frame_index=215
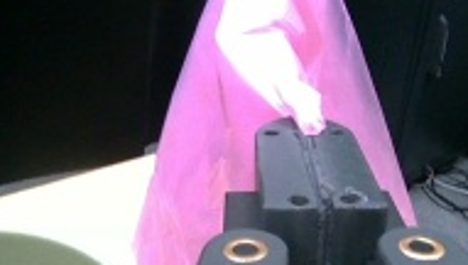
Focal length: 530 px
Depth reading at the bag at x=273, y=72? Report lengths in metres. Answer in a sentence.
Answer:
Its depth is about 0.14 metres.
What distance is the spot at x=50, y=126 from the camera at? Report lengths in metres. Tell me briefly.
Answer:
1.57 metres.
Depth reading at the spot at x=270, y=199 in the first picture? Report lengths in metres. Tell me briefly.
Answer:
Depth: 0.08 metres.
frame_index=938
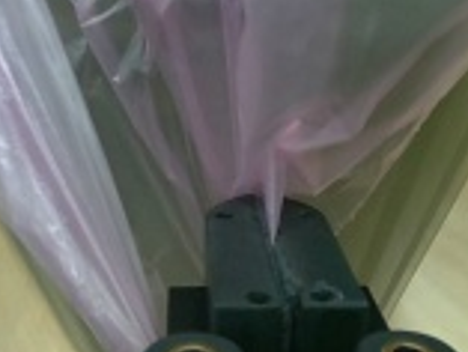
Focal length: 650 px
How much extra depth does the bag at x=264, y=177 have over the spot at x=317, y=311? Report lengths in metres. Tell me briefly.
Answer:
0.03 metres more distance.
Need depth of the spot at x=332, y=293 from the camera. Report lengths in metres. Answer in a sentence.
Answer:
Its depth is about 0.08 metres.
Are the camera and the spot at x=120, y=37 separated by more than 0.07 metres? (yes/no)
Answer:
yes
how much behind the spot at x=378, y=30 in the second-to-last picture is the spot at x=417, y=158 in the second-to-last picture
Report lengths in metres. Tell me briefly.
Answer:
0.26 metres farther.
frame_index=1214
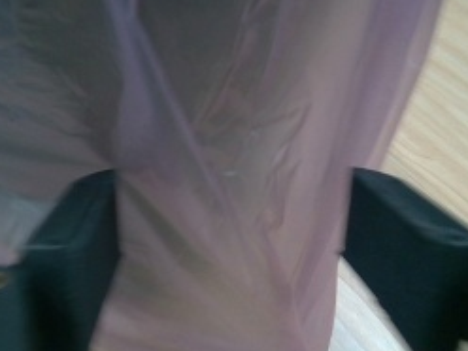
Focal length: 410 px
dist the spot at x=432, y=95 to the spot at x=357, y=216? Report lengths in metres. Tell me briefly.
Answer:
Just about 0.30 metres.
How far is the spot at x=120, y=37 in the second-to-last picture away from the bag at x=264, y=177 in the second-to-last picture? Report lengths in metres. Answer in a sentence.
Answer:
The distance is about 0.03 metres.
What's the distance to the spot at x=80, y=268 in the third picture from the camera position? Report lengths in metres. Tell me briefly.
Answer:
About 0.07 metres from the camera.
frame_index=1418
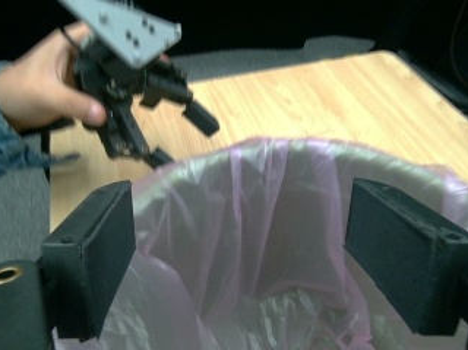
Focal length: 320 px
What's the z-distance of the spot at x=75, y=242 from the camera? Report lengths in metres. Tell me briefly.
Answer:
Close to 0.06 metres.
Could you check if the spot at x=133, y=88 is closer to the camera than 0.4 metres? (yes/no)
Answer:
yes
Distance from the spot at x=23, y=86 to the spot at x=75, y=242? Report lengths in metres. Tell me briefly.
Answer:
Roughly 0.24 metres in a straight line.
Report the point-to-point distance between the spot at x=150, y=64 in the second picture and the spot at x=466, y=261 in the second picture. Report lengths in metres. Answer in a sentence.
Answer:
It comes to 0.24 metres.
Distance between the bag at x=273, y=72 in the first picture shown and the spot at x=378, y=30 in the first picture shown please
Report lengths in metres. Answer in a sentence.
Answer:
It's about 1.64 metres.
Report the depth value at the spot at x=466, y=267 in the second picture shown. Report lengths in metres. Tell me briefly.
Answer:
0.30 metres, roughly.
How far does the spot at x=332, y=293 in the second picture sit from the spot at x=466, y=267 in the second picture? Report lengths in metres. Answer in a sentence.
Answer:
My estimate is 0.24 metres.
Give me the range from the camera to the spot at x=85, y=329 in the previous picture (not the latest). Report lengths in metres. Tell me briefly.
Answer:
0.07 metres, roughly.
